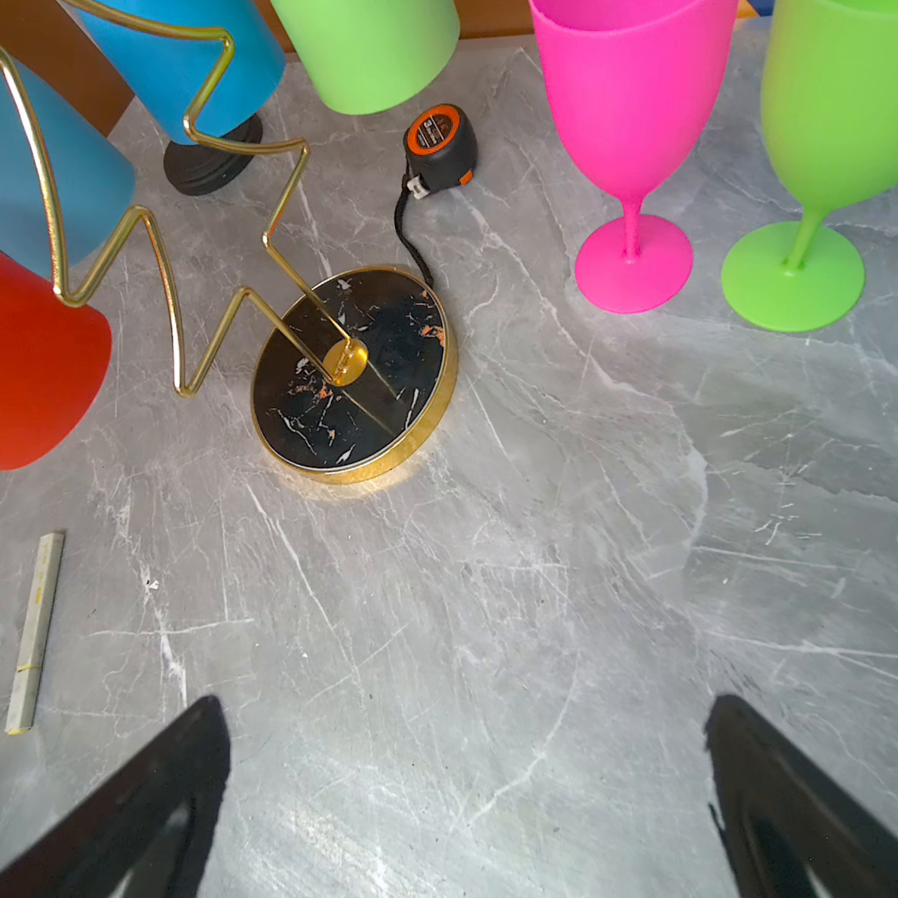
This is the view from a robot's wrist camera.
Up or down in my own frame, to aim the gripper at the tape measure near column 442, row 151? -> up
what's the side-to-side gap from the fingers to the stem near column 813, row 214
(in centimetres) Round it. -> 17 centimetres to the right
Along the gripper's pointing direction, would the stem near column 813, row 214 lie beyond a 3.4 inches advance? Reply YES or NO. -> YES
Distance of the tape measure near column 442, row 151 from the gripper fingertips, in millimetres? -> about 385 millimetres
